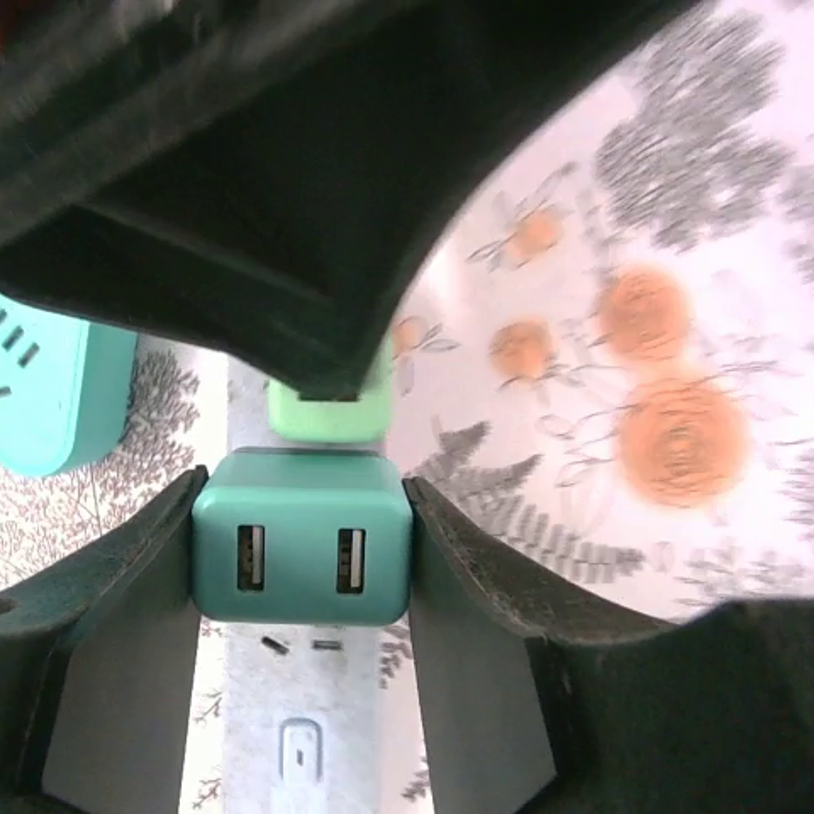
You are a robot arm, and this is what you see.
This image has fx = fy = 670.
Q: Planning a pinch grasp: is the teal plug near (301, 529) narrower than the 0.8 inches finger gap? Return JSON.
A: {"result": false}
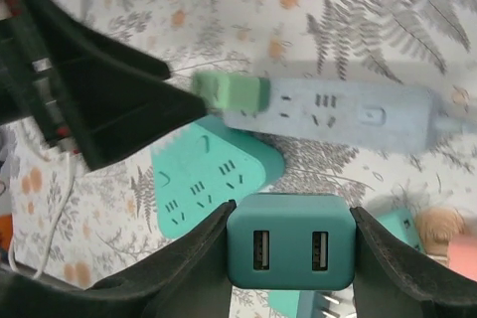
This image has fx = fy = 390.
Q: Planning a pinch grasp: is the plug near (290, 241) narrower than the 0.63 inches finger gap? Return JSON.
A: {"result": false}
